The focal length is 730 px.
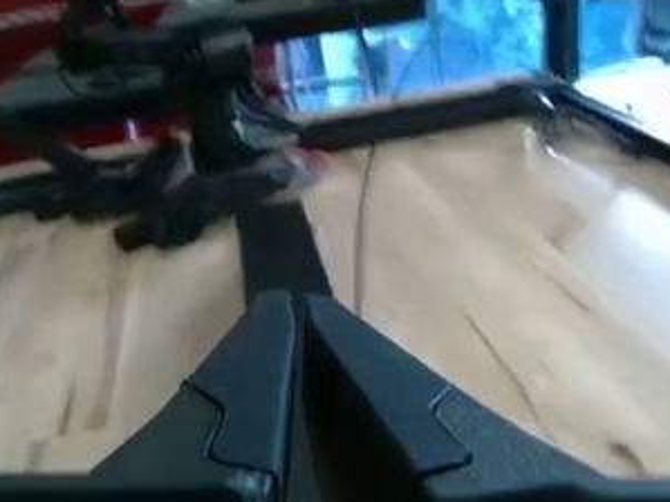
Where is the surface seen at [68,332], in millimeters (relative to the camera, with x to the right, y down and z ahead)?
(-183, 56, 486)

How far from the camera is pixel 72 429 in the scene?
393 millimetres

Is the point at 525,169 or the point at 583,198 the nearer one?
the point at 583,198

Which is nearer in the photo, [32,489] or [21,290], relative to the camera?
[32,489]

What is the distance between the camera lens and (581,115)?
734 millimetres

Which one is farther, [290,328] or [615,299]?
[615,299]

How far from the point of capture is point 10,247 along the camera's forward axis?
631mm

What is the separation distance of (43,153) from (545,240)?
0.474 metres

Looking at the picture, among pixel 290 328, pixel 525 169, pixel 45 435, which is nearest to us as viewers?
pixel 290 328

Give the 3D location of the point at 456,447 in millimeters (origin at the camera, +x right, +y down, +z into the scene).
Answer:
(10, 17, 66)

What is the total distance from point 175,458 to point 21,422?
38.9 centimetres

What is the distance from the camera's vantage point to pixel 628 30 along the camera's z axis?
2872 mm

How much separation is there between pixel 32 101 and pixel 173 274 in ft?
1.731

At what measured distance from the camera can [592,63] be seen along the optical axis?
9.517ft

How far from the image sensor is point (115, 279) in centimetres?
55.2

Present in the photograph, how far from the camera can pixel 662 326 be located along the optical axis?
0.427 meters

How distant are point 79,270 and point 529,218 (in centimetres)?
35.2

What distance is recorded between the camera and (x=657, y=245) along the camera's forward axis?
50.7cm

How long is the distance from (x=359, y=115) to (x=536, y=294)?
38.9 centimetres

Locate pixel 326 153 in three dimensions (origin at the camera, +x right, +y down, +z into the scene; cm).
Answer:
(-1.1, -9.9, 74.0)

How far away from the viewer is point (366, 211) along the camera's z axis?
2.002 ft

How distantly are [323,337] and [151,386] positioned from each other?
0.356m

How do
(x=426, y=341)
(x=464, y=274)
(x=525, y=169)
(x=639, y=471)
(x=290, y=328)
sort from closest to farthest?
(x=290, y=328)
(x=639, y=471)
(x=426, y=341)
(x=464, y=274)
(x=525, y=169)
